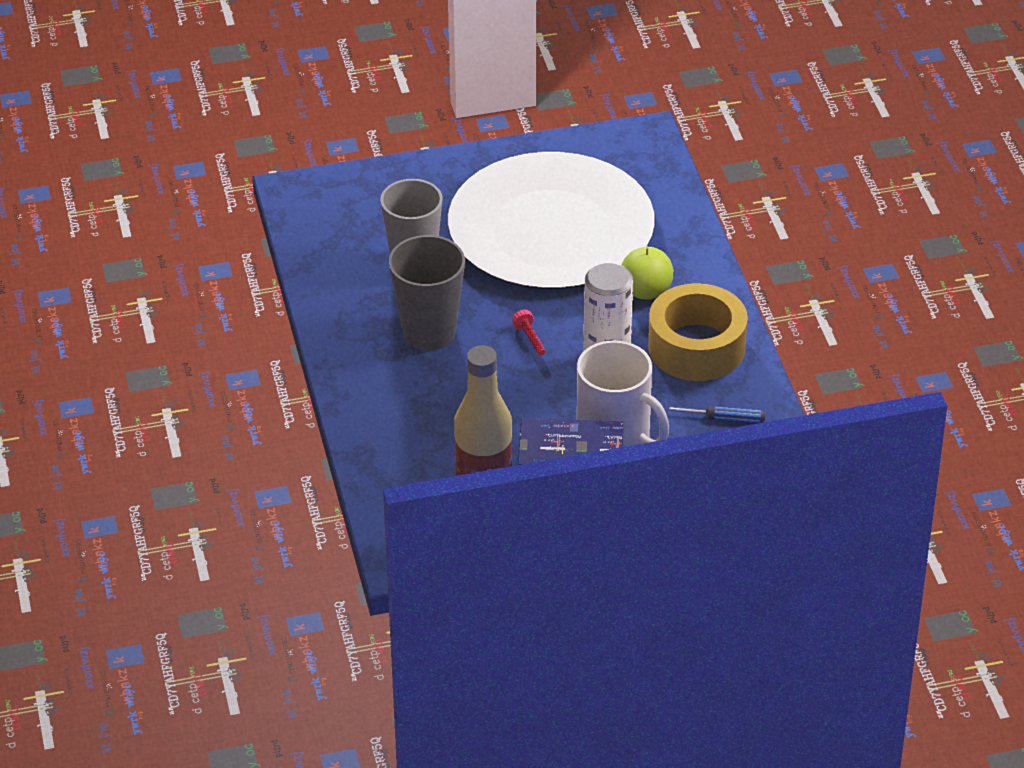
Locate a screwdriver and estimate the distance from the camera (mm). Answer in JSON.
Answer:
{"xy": [728, 414], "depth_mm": 3394}

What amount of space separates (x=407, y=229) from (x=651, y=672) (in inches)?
26.35

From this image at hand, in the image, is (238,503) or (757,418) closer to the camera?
(757,418)

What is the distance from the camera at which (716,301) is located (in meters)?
3.482

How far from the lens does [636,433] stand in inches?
131.35

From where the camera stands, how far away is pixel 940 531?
14.065ft

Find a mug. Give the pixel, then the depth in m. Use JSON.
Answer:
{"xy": [619, 390], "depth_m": 3.283}

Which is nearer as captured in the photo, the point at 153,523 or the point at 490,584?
the point at 490,584

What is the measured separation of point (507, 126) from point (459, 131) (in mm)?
78

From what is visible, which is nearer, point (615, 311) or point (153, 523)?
point (615, 311)

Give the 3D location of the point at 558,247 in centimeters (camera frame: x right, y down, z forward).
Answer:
(5.5, -16.0, 360.8)

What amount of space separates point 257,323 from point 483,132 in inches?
22.01

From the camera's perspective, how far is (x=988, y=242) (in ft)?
15.501

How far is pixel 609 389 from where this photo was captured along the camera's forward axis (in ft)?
11.109

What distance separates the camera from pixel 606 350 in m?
3.344

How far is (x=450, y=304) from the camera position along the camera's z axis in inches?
135.48

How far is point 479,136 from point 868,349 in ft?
2.509

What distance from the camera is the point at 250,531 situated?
4.294 meters

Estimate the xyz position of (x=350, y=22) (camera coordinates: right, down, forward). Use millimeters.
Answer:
(-269, -603, 5132)
